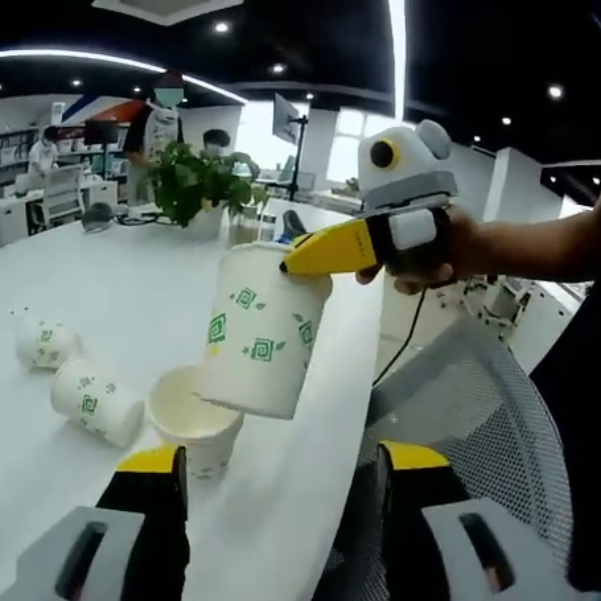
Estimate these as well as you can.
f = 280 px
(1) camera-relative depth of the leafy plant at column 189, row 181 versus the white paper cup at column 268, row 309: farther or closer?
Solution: farther
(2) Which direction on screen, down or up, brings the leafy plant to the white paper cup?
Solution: down
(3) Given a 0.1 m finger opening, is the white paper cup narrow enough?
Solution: yes
